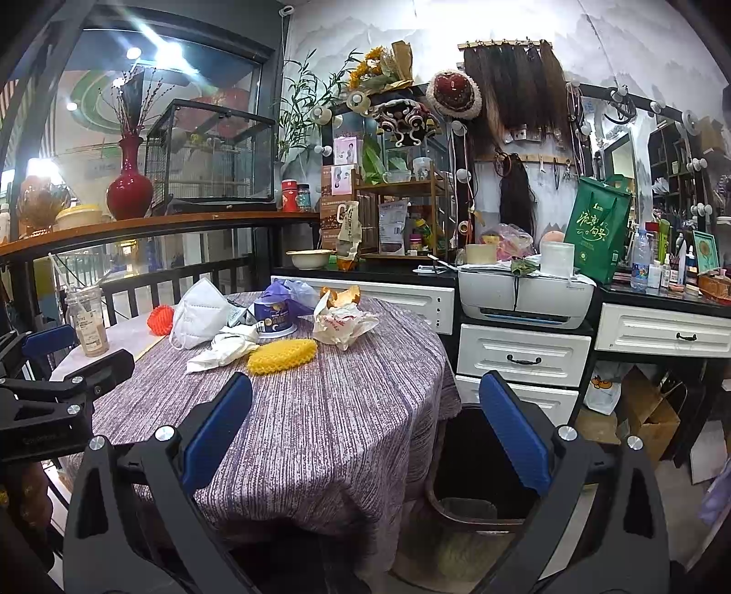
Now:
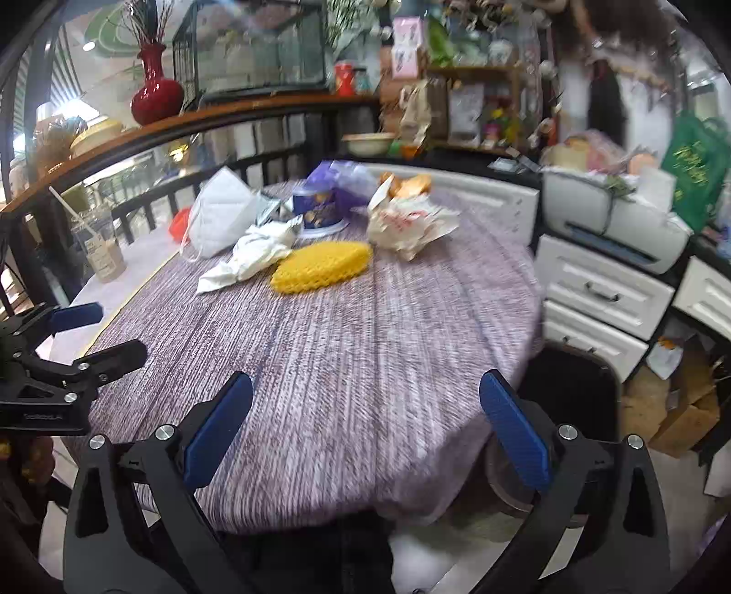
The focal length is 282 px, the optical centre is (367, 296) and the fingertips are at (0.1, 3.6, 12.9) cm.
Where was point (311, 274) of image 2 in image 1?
[276, 360]
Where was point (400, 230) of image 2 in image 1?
[337, 329]
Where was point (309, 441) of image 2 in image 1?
[289, 450]
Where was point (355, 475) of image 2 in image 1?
[320, 464]
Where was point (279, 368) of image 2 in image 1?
[262, 415]
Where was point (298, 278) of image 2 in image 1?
[267, 362]
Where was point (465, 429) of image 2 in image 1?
[388, 439]
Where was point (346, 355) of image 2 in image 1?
[306, 406]
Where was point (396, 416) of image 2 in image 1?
[342, 433]
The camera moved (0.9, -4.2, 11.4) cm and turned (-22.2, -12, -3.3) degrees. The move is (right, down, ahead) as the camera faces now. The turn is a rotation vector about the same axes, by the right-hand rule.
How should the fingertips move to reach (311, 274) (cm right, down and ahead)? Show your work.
Same point in image 1: (276, 360)
Lens distortion: too large to triangulate
Estimated depth ≈ 25.8 cm
Right of the camera = (x − centre x) × depth ÷ focal length = (311 − 367) × 25.8 ÷ 282 = -5.1 cm
Down from the camera = (y − centre y) × depth ÷ focal length = (274 − 296) × 25.8 ÷ 282 = -2.0 cm
Offset = (right, down, depth) − fingertips = (-5.1, -2.0, 25.8) − (0.1, 3.6, 12.9) = (-5.2, -5.6, 12.9) cm
Would the fingertips close on that exact spot? no
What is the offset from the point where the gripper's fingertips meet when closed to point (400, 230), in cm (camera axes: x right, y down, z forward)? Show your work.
Same point in image 1: (337, 329)
Lens distortion: too large to triangulate
Estimated depth ≈ 28.5 cm
Right of the camera ≈ 3.5 cm
Down from the camera ≈ -6.8 cm
Offset = (right, down, depth) − fingertips = (3.5, -6.8, 28.5) − (0.1, 3.6, 12.9) = (3.4, -10.4, 15.6) cm
Would the fingertips close on that exact spot? no
